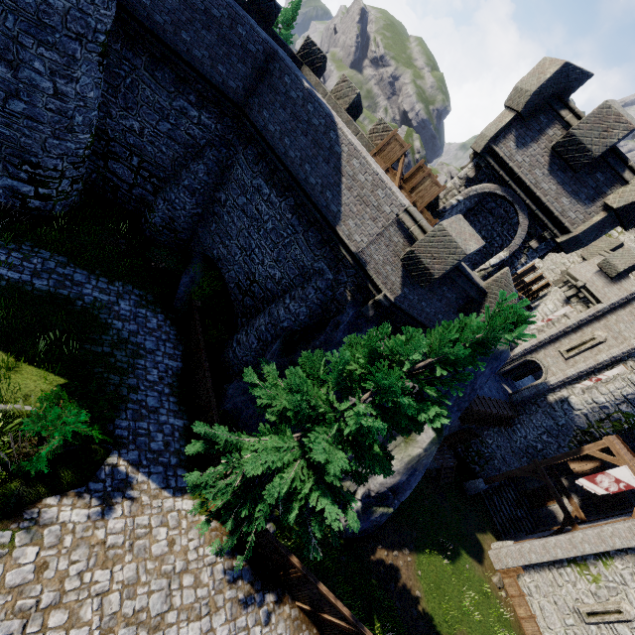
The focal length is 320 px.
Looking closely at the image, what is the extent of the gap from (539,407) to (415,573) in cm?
1461

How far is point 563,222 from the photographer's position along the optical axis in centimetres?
1223

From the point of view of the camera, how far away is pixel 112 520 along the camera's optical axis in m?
7.82

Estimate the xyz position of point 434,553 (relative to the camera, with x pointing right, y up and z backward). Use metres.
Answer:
(6.46, -13.06, -17.59)

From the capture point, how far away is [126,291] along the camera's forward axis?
1401cm

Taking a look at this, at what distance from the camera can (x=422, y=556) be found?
55.4 feet

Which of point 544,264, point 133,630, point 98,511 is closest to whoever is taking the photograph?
point 133,630

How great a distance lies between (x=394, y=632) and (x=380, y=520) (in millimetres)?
4254

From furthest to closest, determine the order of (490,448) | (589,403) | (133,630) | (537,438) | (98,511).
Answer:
1. (490,448)
2. (537,438)
3. (589,403)
4. (98,511)
5. (133,630)

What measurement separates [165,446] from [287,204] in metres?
10.6

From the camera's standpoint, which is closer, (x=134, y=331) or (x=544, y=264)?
(x=134, y=331)

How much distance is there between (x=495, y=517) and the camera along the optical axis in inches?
949

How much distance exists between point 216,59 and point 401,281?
11381mm

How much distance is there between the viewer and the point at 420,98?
78312mm

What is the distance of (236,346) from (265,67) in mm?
11814

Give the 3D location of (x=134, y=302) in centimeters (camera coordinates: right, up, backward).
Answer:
(-804, 68, -1394)

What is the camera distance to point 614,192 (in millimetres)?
11367

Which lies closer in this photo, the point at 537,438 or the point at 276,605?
the point at 276,605

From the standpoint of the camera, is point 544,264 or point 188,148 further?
point 544,264

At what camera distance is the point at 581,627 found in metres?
17.5

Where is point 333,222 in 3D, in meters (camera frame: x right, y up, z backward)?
(0.65, 3.75, -12.56)

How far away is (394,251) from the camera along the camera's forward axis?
11.6m

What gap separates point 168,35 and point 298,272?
1015 cm
